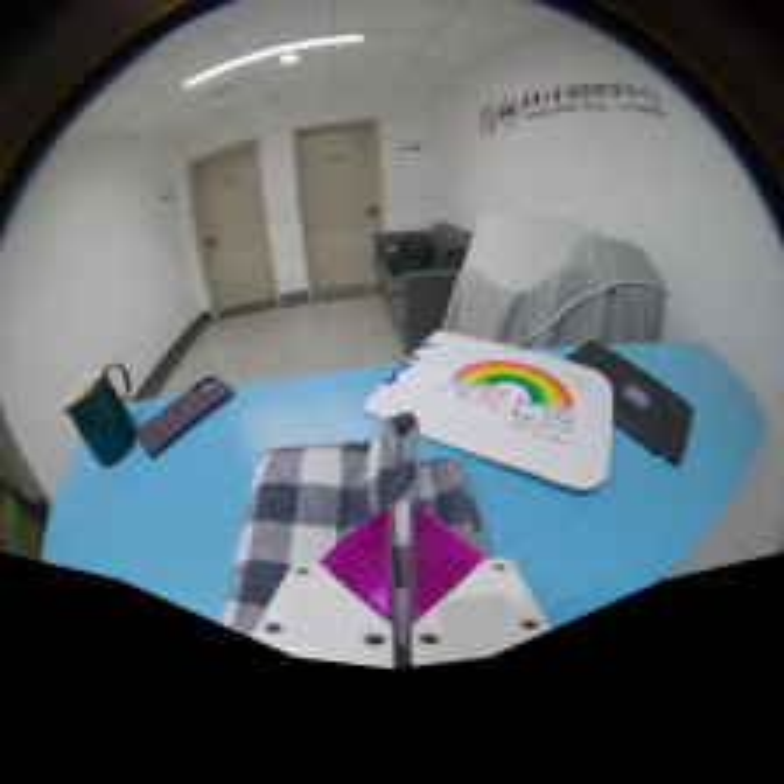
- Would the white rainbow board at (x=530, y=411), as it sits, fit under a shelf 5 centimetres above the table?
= yes
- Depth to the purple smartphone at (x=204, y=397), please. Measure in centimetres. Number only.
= 39.1
